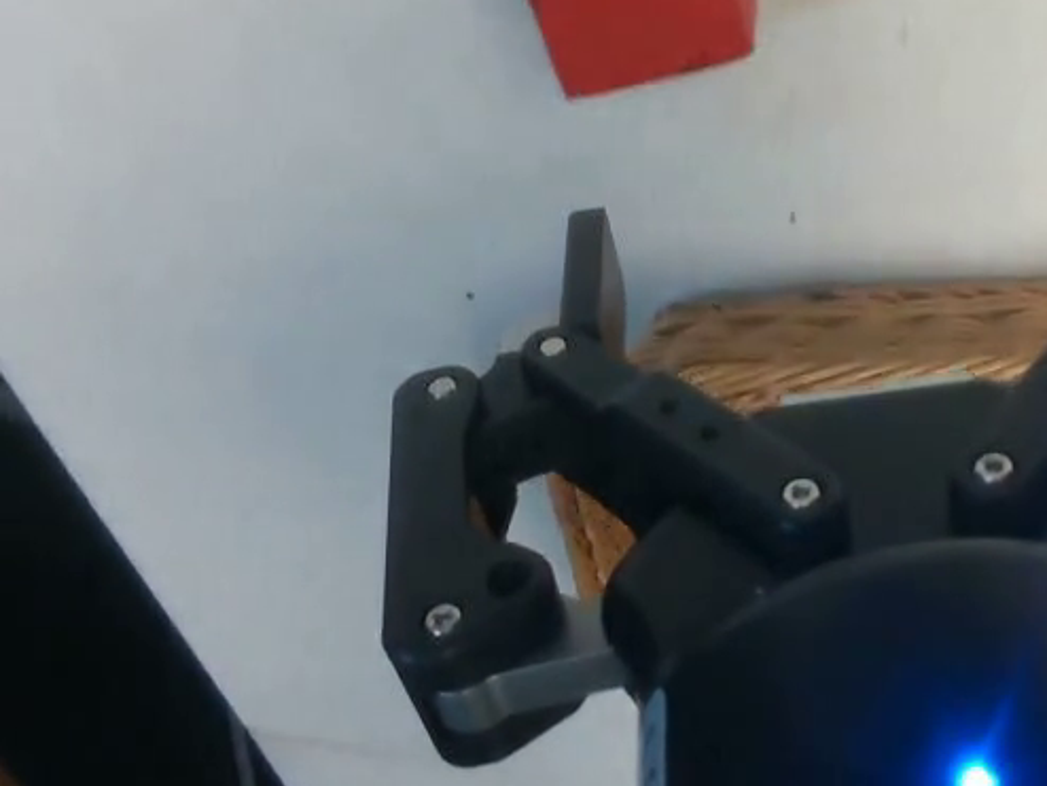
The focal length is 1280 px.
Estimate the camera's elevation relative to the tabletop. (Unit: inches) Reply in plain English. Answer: The camera is 13.1 in above the tabletop.
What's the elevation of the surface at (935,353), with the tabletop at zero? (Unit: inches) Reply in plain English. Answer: Measured up from the tabletop, the surface at (935,353) is at 2.2 in.
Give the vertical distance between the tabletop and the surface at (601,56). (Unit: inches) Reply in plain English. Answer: Measured up from the tabletop, the surface at (601,56) is at 2.0 in.
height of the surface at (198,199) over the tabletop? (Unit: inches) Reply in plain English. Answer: The surface at (198,199) is 0.0 in above the tabletop.
